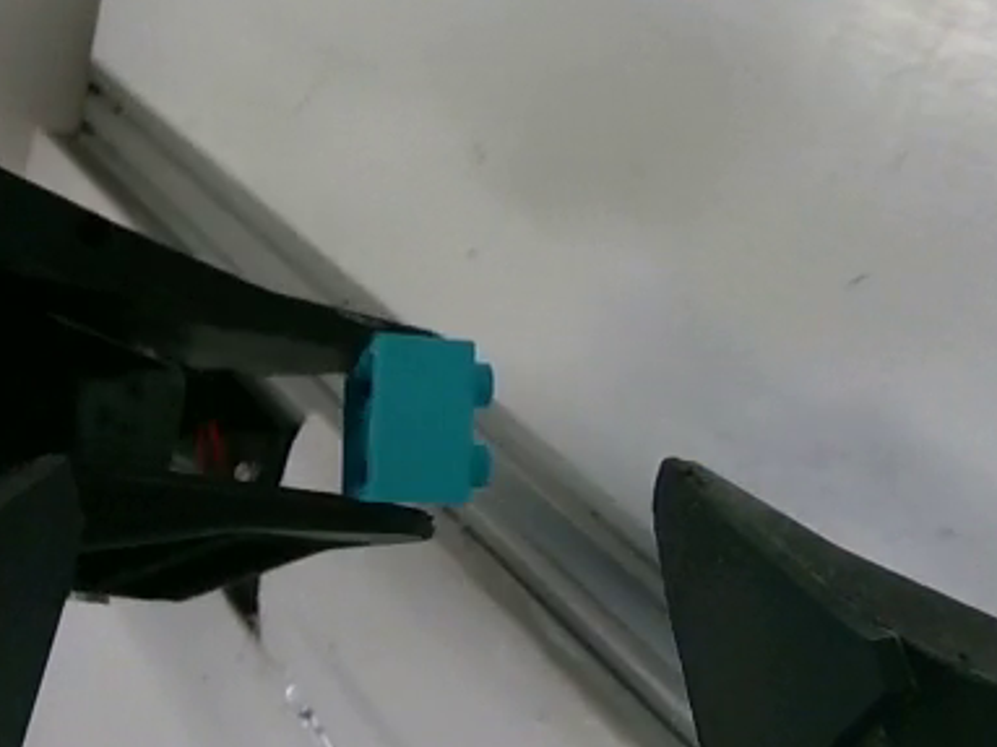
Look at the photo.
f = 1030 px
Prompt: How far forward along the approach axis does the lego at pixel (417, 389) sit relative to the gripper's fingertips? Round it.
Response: 4 centimetres

